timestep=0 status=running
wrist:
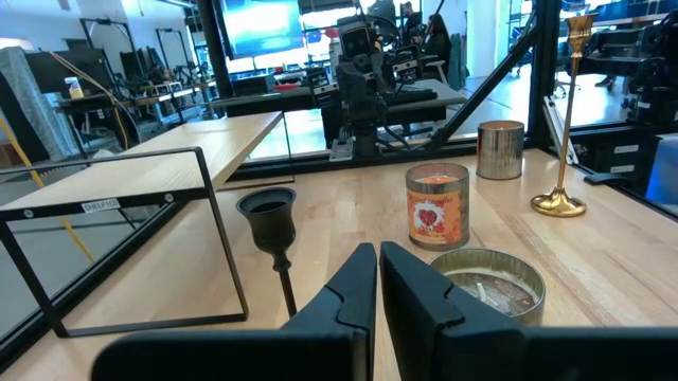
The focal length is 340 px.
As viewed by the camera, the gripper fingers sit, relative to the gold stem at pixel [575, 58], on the left.
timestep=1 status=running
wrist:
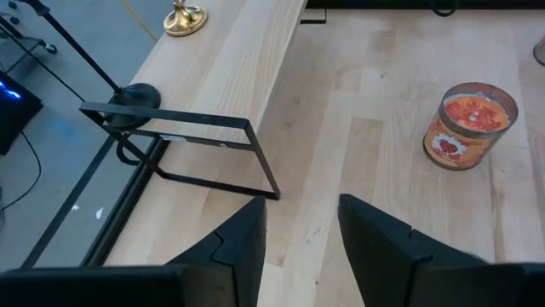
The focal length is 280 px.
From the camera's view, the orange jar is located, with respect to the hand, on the right.
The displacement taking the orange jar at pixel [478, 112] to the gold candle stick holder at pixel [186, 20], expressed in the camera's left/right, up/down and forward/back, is 0.370 meters left, 0.141 meters up and 0.063 meters forward.
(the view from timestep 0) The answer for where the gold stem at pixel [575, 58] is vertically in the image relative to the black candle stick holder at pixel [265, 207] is up.
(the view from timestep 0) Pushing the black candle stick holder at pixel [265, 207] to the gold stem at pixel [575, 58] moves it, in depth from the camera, farther
